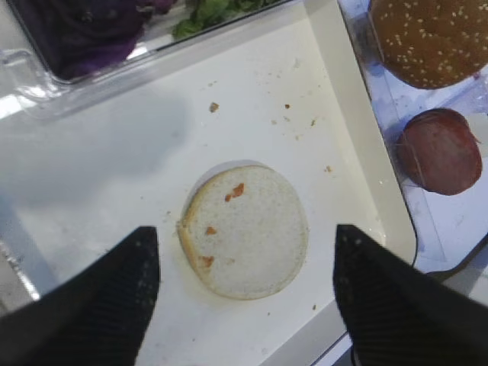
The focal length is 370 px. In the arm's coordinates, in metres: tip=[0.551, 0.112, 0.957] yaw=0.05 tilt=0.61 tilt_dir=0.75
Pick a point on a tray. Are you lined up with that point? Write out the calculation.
Tray: pixel (110, 168)
Where the gripper would land if lowered straight down: (151, 212)
Offset right in the picture: about -0.024 m
Offset up in the picture: about 0.026 m
Picture right, in the arm's axes = (cos(yaw), sin(yaw)) = (cos(0.05), sin(0.05)) = (0.999, 0.050)
Picture up, in the arm's axes = (-sin(yaw), cos(yaw)) = (-0.050, 0.999)
Move = offset right * picture right + offset up * picture up = -0.024 * (0.999, 0.050) + 0.026 * (-0.050, 0.999) = (-0.025, 0.025) m
New position = tip + move = (0.551, 0.112) + (-0.025, 0.025) = (0.526, 0.137) m
Distance to move = sqrt((-0.025)^2 + 0.025^2) = 0.035 m
Lined up (within 0.02 m)? 0.035 >= 0.02, so no
